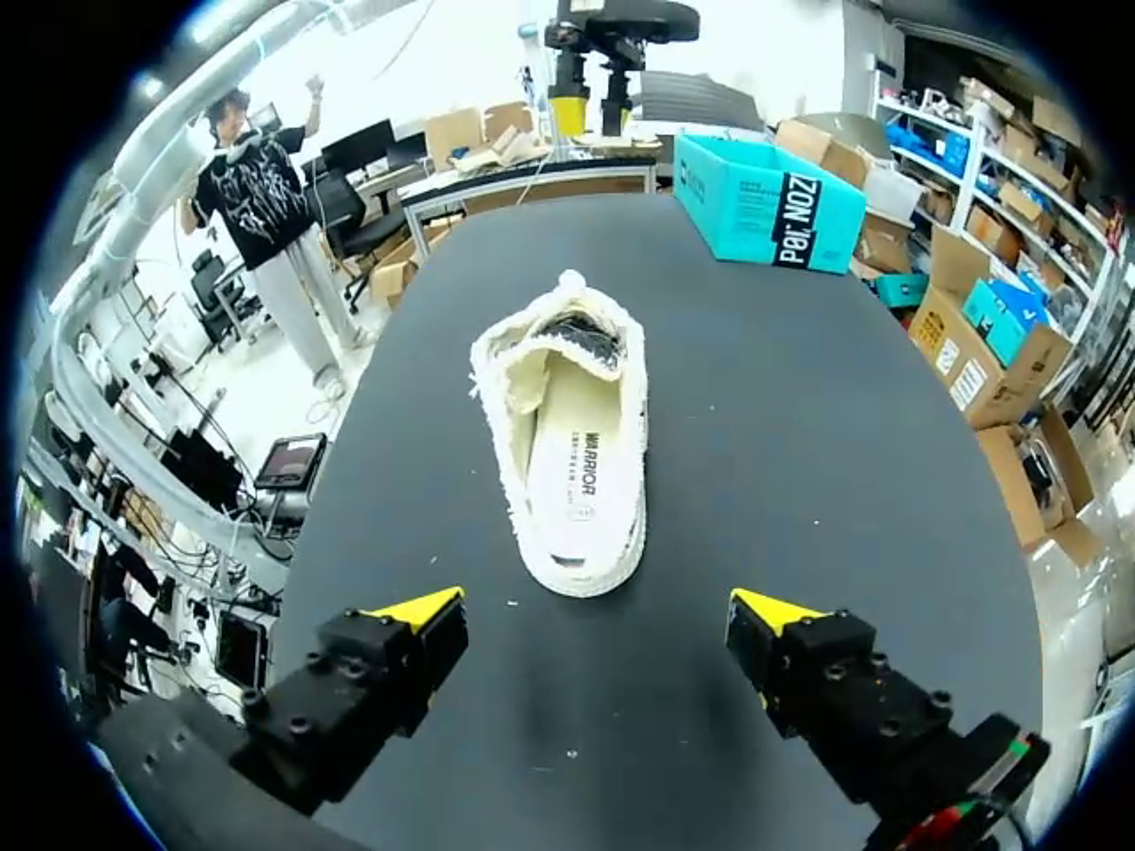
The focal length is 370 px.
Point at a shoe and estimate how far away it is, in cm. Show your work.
Position in the image: (570, 346)
Edges: (493, 440), (645, 427)
Size in pixels = sqrt((645 - 493)^2 + (440 - 427)^2) = 153 px
True size ≈ 8.4 cm
Depth = focal length * true size / size in pixels = 370 * 8.4 / 153 = 20.3 cm
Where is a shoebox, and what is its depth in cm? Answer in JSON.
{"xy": [763, 204], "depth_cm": 36.0}
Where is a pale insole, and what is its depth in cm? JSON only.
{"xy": [577, 421], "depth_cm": 25.6}
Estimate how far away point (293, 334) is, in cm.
128.4
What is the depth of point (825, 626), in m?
0.063
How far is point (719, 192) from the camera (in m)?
0.373
